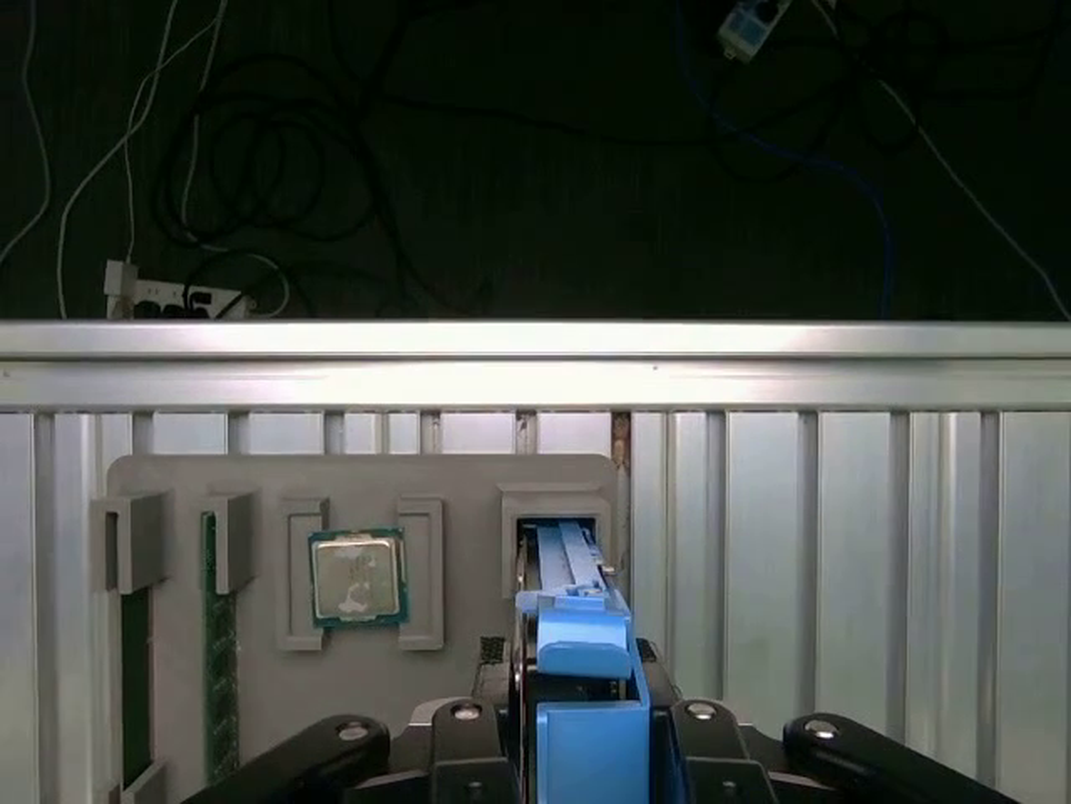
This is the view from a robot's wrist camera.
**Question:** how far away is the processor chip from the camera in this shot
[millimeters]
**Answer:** 255 mm

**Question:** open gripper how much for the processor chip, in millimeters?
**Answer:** 35 mm

